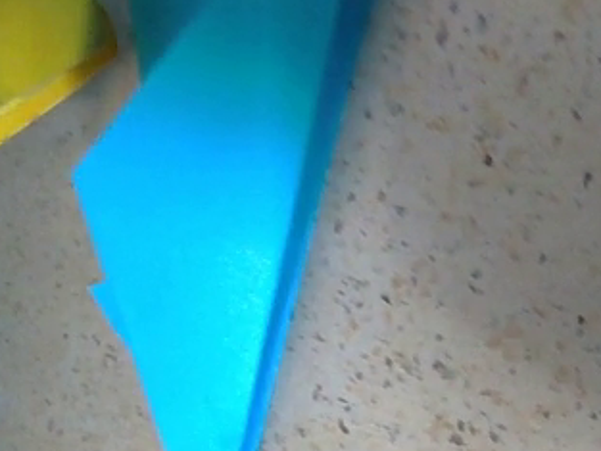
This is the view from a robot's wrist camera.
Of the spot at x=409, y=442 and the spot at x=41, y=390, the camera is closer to the spot at x=409, y=442.
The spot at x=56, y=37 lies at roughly 171 millimeters from the camera.
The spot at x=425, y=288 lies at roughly 157 millimeters from the camera.
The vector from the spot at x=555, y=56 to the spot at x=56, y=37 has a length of 103 millimeters.
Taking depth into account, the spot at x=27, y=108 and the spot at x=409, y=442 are 135 millimeters apart.
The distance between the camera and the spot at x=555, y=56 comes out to 131 millimeters.
